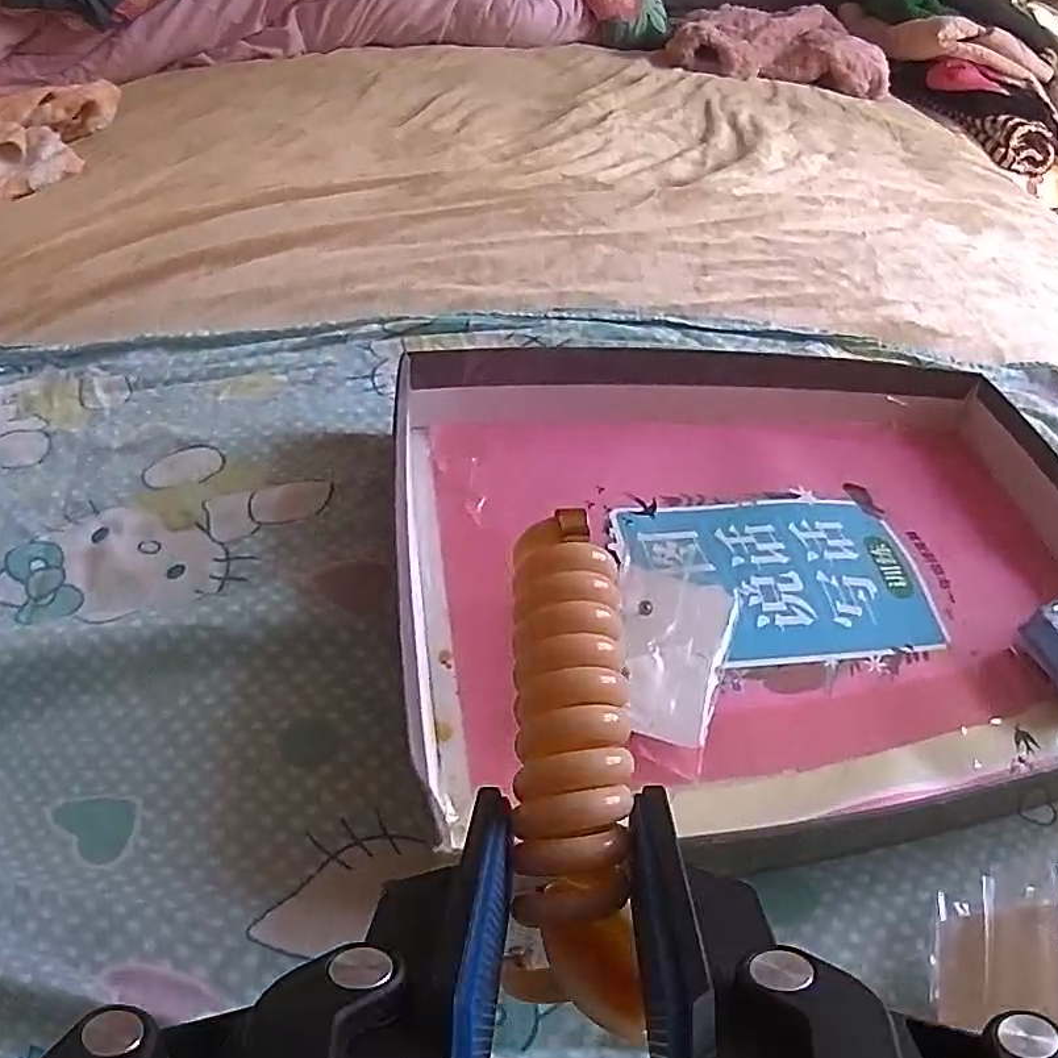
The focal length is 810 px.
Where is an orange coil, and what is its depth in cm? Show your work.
Pixel: (570, 688)
Edges: (556, 515), (573, 1002)
Apparent span = sqrt((573 - 556)^2 + (1002 - 515)^2) = 487 px
Real span ≈ 7.6 cm
Depth = focal length * real span / apparent span = 810 * 7.6 / 487 = 12.6 cm
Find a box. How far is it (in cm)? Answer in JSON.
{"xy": [827, 754], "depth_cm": 25.2}
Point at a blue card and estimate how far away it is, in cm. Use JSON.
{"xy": [819, 582], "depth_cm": 30.1}
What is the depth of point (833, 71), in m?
1.148
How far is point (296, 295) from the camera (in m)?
0.426
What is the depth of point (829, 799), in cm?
24.0
